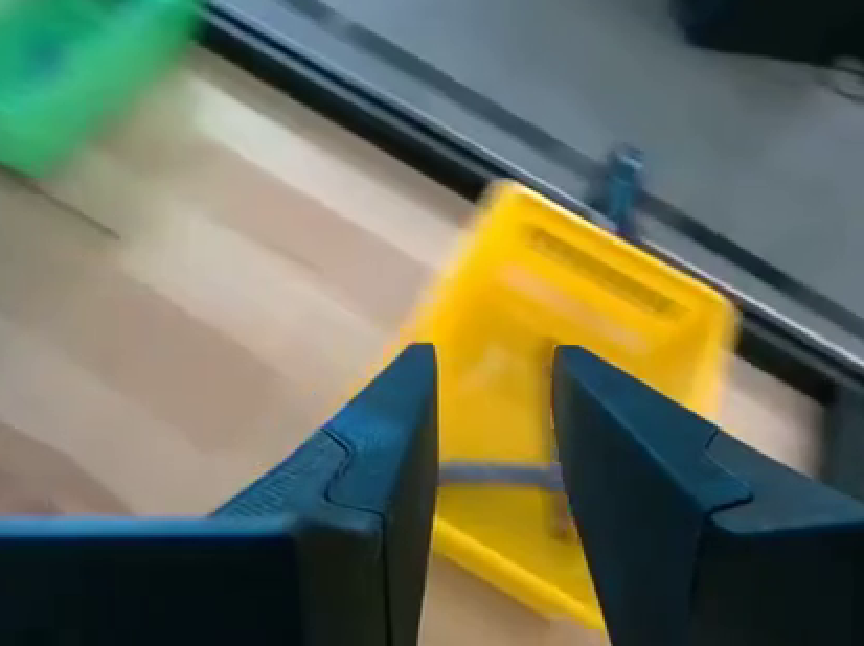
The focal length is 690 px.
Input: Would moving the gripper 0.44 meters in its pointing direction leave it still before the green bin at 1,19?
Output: no
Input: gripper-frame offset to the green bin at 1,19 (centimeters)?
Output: left by 24 centimeters, up by 5 centimeters, forward by 28 centimeters
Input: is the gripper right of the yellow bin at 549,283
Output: no
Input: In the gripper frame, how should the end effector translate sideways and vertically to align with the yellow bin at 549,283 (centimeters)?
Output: right by 4 centimeters, down by 6 centimeters
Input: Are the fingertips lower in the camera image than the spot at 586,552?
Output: no
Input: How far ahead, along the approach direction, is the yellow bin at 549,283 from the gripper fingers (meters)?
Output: around 0.20 meters
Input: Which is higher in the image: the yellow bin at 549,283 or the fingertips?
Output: the yellow bin at 549,283
